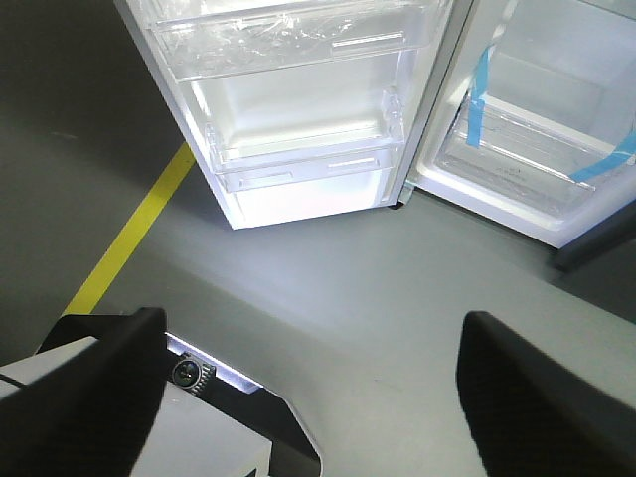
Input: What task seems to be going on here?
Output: The gripper seems to be approaching or moving near an open refrigerator, though it isn't holding anything visible.
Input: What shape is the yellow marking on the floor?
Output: A long, straight strip
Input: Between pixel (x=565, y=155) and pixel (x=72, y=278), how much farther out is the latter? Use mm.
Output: 232 mm
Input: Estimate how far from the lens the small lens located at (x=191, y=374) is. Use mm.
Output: 873 mm
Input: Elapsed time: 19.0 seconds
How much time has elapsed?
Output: 19.0 seconds
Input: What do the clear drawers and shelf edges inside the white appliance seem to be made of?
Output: Clear plastic or glass
